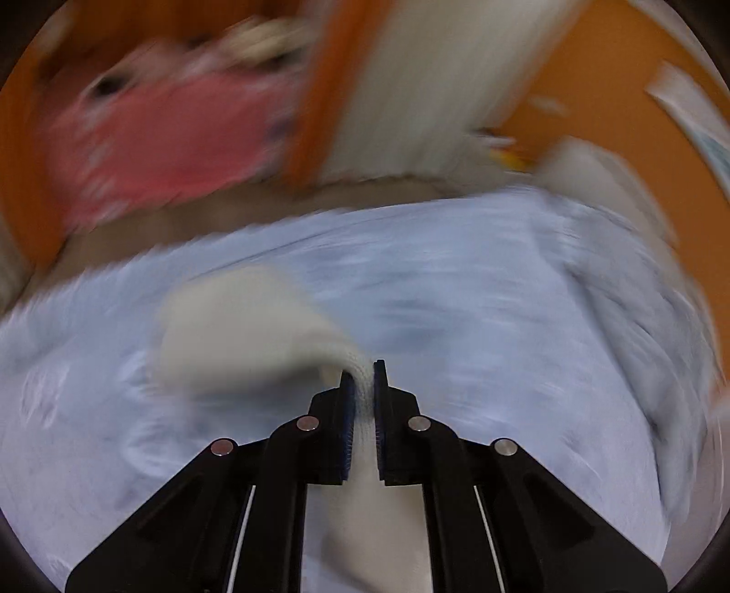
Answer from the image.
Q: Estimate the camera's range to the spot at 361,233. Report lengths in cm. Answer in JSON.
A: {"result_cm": 36.6}
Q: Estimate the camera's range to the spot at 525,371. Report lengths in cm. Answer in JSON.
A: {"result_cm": 33.6}
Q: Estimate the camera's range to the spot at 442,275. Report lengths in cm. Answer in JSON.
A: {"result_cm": 37.3}
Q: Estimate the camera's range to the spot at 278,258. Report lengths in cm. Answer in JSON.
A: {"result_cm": 29.8}
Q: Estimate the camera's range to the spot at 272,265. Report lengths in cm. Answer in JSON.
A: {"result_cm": 28.9}
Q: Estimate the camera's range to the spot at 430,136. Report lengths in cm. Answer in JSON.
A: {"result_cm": 119.9}
